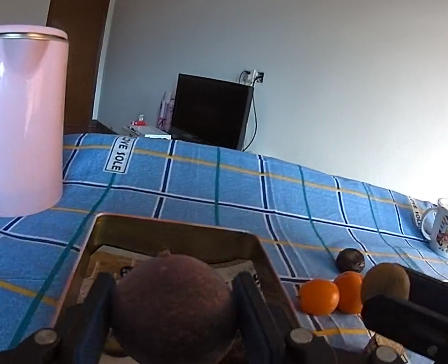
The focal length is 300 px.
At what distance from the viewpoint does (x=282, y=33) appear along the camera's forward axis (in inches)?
64.93

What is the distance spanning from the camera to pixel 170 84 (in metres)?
2.59

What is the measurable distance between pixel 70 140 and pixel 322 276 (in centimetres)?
42.6

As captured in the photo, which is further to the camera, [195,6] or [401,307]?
[195,6]

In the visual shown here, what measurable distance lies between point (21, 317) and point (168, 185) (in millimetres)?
295

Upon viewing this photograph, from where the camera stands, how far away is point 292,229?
1.371 feet

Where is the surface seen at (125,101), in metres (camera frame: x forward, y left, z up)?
(3.357, 1.147, 0.988)

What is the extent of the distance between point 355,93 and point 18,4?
4054 mm

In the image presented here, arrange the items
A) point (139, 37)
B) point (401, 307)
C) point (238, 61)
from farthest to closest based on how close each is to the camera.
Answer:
point (139, 37) → point (238, 61) → point (401, 307)

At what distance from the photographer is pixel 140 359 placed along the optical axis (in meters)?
0.08

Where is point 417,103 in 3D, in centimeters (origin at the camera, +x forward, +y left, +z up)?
(111.5, -89.6, 36.5)

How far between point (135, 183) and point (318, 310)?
299mm

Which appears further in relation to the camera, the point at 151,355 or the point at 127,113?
the point at 127,113

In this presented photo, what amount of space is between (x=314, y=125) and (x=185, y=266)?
1582mm

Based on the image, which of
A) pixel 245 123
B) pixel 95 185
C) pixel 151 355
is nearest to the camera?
pixel 151 355

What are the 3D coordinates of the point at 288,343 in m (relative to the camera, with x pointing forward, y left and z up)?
(0.075, -0.020, -0.045)

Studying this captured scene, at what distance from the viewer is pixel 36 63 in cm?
24.1

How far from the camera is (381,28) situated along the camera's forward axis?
118.4 cm

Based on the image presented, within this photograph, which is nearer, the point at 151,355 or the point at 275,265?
the point at 151,355

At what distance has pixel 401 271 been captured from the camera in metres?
0.12

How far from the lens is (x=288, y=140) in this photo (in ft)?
5.55

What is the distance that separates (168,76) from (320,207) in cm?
243.0

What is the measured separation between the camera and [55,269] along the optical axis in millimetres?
216
